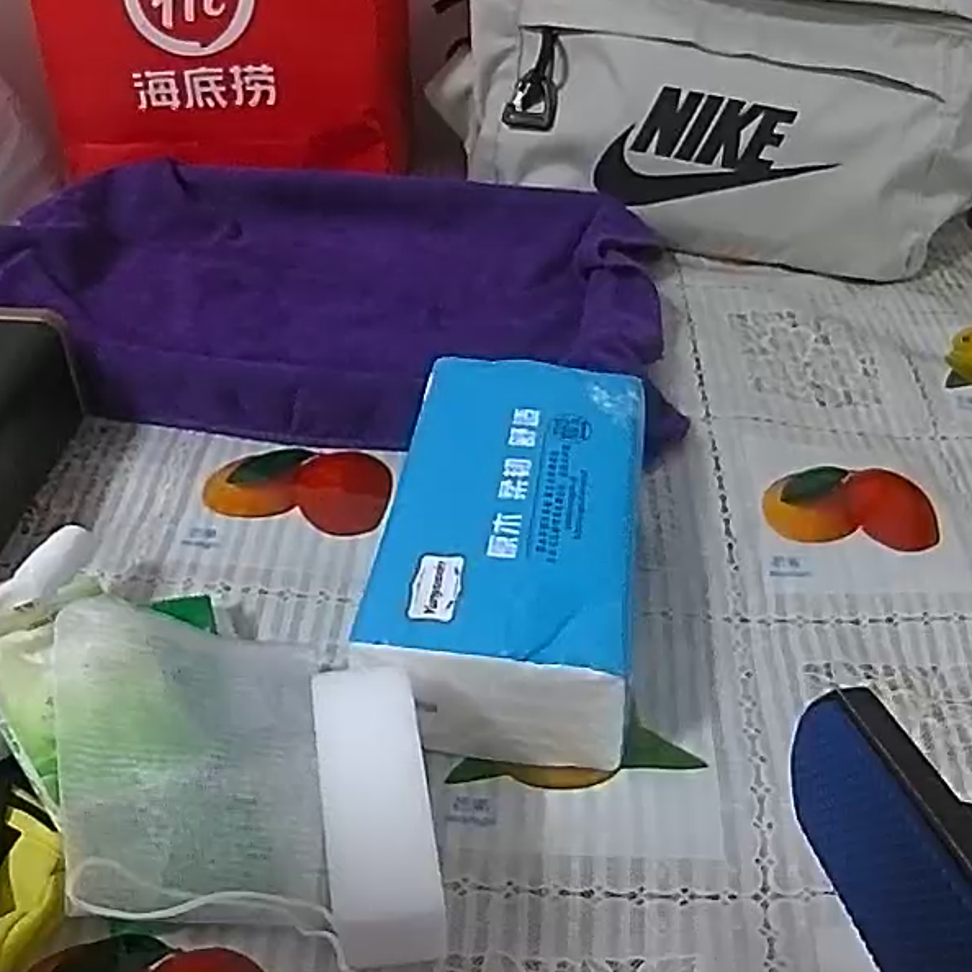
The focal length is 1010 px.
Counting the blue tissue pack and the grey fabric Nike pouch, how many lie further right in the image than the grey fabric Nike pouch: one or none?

none

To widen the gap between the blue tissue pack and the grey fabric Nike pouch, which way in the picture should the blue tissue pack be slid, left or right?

left

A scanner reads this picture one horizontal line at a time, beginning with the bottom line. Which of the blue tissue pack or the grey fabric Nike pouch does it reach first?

the blue tissue pack

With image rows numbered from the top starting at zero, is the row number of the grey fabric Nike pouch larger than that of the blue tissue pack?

no

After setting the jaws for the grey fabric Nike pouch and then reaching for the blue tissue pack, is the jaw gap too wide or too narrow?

too wide

